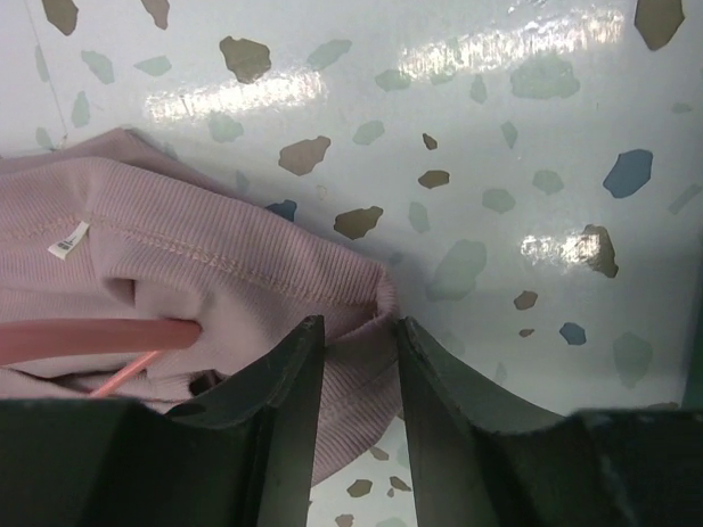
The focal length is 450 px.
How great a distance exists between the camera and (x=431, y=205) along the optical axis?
15.6cm

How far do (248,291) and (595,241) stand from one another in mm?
115

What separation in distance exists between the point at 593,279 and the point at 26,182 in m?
0.204

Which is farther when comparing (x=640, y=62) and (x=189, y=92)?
(x=189, y=92)

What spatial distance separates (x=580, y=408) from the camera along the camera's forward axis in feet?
0.535

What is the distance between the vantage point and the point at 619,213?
141 mm

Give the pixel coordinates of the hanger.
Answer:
[93,336]

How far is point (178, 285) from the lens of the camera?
143 millimetres

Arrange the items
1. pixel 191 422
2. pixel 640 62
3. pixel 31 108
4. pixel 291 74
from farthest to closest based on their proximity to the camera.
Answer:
pixel 31 108 → pixel 291 74 → pixel 640 62 → pixel 191 422

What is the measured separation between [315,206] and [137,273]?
0.211ft

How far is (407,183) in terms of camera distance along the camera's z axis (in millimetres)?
156

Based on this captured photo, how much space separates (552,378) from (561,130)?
0.088 meters

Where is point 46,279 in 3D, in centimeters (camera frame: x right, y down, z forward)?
(-11.7, 0.6, 17.3)

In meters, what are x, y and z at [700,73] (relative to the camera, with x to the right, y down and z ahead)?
(0.099, -0.054, 0.125)

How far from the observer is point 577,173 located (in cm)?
14.1

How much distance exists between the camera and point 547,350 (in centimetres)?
15.9

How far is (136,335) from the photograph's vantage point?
0.130 meters

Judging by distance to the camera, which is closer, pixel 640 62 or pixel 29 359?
pixel 29 359
